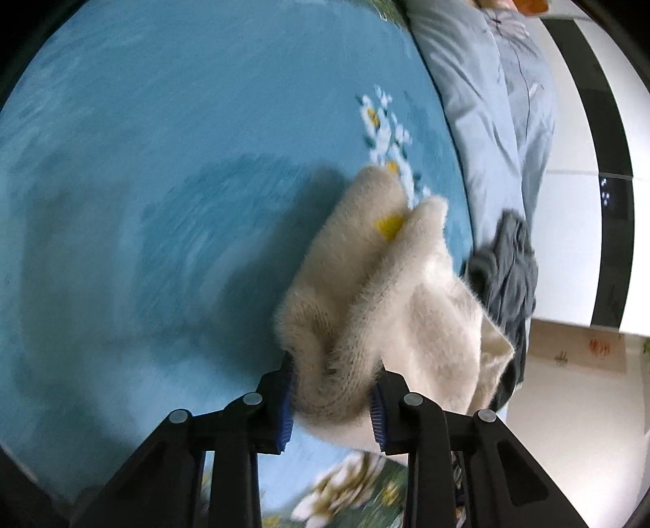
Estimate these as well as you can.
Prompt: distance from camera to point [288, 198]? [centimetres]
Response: Around 17.0 centimetres.

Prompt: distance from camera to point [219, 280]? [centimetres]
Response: Around 14.5 centimetres.

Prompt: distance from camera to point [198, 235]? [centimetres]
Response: Around 13.4 centimetres.

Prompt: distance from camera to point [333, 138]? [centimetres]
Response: Around 18.7 centimetres.

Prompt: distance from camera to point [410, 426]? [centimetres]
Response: Around 6.5 centimetres.

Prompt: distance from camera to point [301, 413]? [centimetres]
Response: Around 9.6 centimetres.

